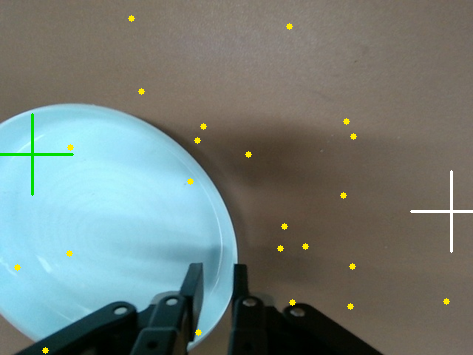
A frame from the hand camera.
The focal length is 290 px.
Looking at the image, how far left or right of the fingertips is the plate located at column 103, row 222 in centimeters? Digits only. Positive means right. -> -7.6
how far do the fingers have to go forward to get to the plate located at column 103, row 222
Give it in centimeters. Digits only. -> 2.5
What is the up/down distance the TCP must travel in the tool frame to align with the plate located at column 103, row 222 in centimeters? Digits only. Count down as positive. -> -2.9
